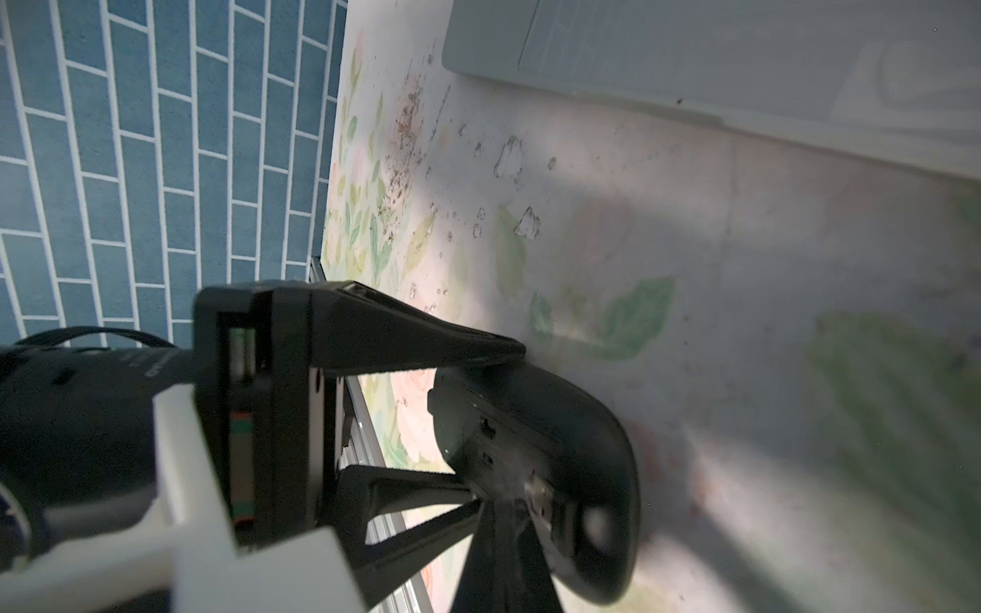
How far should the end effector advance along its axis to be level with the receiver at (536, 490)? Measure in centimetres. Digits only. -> 1.5
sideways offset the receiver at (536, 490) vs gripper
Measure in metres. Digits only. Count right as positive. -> +0.013
